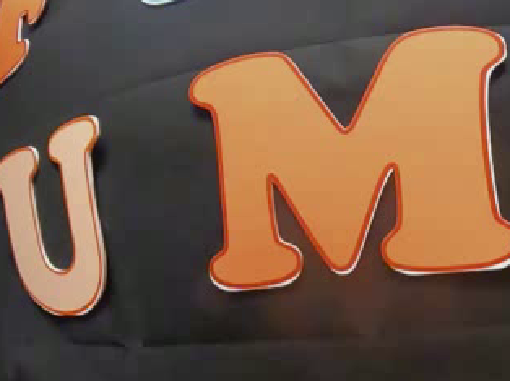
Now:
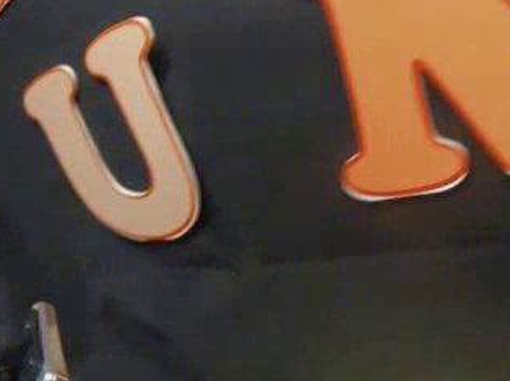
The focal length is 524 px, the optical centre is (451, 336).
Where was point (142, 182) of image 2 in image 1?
[65, 260]
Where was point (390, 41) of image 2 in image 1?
[254, 159]
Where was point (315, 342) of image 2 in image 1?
out of view
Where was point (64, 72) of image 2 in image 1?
[31, 152]
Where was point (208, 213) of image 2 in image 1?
[109, 295]
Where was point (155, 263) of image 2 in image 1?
[63, 338]
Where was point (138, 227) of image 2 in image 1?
[55, 301]
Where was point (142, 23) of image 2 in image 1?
[93, 121]
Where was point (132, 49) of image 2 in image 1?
[82, 142]
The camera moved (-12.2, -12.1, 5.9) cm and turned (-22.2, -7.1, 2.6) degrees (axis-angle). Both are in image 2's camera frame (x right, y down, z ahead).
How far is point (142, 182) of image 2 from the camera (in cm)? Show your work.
In image 1: (65, 260)
Lens distortion: too large to triangulate
Depth ≈ 49.3 cm
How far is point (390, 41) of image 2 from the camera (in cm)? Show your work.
In image 1: (254, 159)
Lens distortion: too large to triangulate
Depth ≈ 36.0 cm
